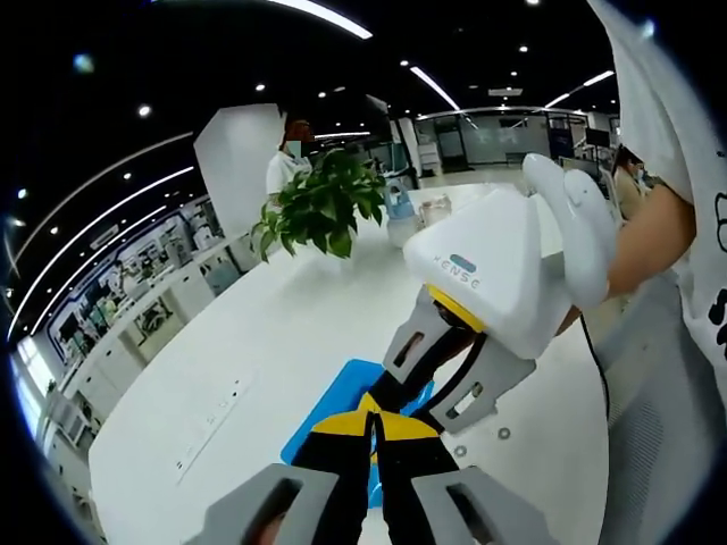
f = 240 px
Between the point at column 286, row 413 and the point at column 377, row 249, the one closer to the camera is the point at column 286, row 413.
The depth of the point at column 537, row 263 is 6.6 cm.
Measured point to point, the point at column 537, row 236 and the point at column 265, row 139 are 301.9 cm apart.
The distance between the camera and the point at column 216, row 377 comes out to 42.0 cm.
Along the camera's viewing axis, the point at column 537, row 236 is 6.8 cm out.
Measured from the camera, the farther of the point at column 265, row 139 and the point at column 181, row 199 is the point at column 181, row 199.
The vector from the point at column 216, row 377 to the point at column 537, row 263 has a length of 57.1 cm.
